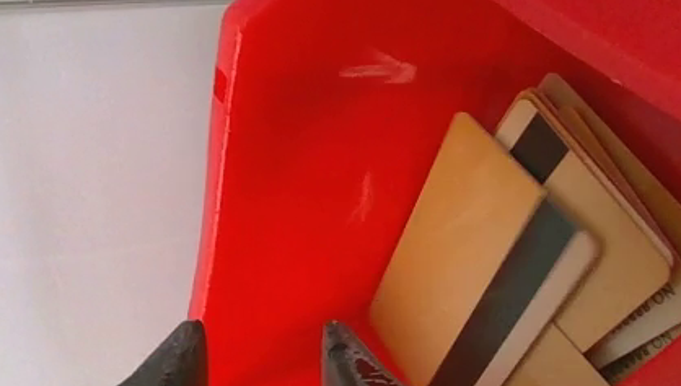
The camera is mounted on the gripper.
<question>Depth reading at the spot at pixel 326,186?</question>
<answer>roughly 196 millimetres</answer>
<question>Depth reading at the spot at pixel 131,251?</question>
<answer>roughly 263 millimetres</answer>
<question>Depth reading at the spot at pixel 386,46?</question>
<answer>roughly 177 millimetres</answer>
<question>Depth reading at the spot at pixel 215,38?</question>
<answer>roughly 288 millimetres</answer>
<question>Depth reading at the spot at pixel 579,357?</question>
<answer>roughly 174 millimetres</answer>
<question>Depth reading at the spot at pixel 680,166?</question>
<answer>roughly 157 millimetres</answer>
